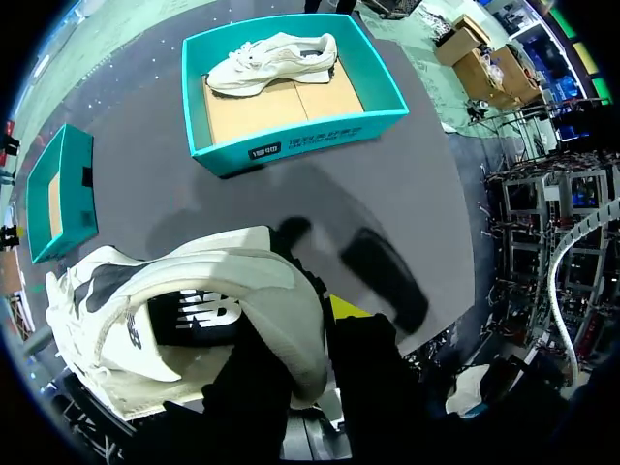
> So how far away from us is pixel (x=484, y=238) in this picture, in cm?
Roughly 154.1 centimeters
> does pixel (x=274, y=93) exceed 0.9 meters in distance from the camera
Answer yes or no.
No
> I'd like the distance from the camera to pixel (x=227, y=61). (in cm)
Roughly 29.8 centimeters
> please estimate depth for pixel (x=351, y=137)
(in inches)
Roughly 15.3 inches
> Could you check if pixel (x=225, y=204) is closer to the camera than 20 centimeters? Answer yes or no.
No
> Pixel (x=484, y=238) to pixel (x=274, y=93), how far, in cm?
Roughly 218.7 centimeters
